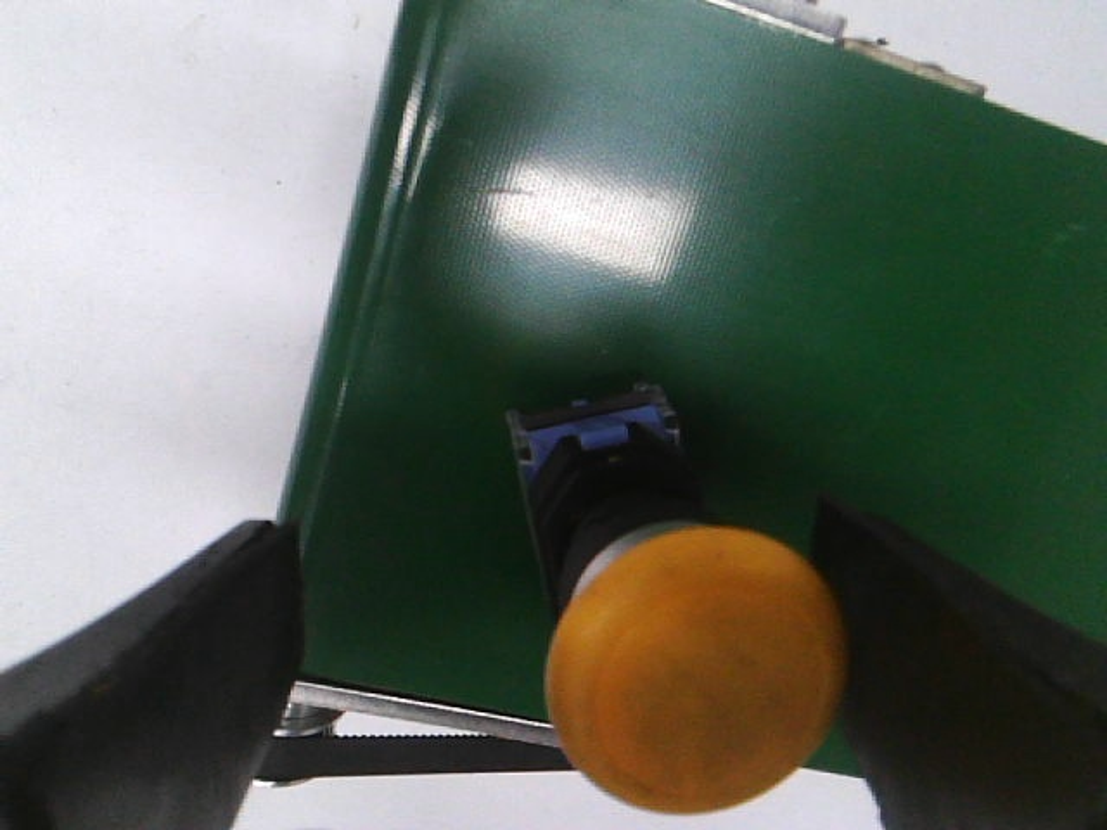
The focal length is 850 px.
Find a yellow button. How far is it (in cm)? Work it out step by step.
Location: (697, 664)
Edge pixels: (547, 670), (844, 670)
Apparent span = 844 - 547 = 297 px
True span ~ 3.6 cm
Depth = focal length * true span / apparent span = 850 * 3.6 / 297 = 10.3 cm
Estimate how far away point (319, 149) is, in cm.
22.1
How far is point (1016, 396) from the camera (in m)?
0.18
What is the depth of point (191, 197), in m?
0.22
